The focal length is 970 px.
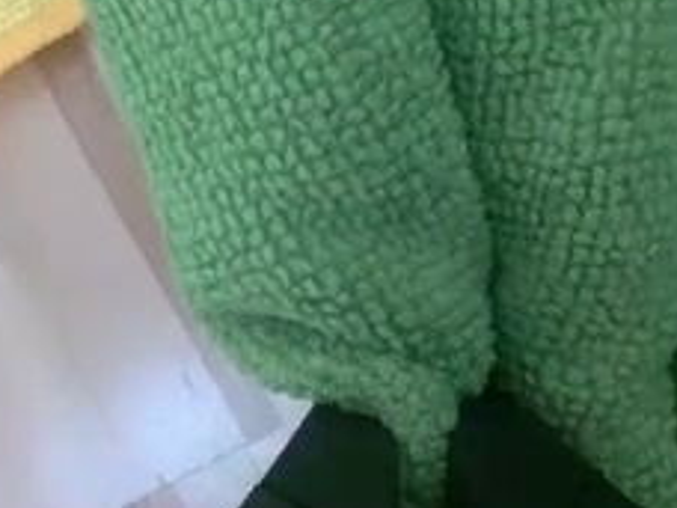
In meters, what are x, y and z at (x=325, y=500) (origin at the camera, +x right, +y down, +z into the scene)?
(-0.001, 0.018, 0.071)

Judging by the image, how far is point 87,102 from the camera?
0.15m

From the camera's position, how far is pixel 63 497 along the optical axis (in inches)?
6.95

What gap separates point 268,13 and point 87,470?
0.11m

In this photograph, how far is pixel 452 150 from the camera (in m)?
0.09

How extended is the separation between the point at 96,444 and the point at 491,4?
0.11 meters

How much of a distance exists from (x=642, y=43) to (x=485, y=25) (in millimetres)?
15

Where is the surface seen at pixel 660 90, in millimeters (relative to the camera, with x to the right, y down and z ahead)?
(30, -15, 92)

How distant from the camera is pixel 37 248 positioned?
0.549 ft

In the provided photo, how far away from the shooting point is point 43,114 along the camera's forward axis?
0.16m

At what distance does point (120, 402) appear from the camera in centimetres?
16.3

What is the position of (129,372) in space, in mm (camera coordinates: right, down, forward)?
(-35, 20, 161)

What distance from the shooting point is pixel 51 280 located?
16.7 cm

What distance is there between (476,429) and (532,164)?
2.5cm

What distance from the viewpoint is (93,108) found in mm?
154

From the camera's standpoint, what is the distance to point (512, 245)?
95mm
